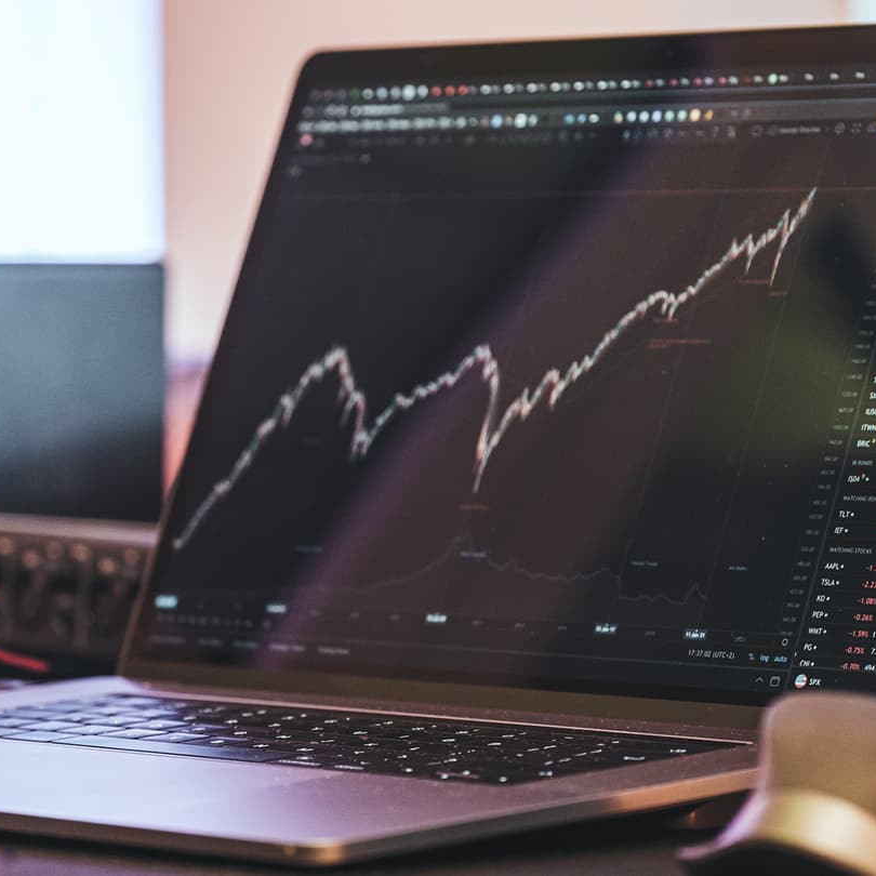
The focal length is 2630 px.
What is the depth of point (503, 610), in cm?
88.5
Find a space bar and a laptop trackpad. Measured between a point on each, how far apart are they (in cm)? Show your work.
Space bar: pixel (174, 748), depth: about 79.6 cm
Laptop trackpad: pixel (38, 778), depth: about 75.7 cm
Difference across the image: about 3.7 cm
Depth difference = 79.6 - 75.7 = 3.9 cm
Straight-line distance = sqrt(difference across the image^2 + depth difference^2) = sqrt(3.7^2 + 3.9^2) = 5.4 cm
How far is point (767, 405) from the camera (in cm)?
85.8
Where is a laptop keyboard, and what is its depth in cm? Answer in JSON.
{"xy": [319, 738], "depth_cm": 81.0}
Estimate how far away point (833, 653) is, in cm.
82.0
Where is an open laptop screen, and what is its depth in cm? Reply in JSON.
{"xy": [622, 363], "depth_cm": 89.1}
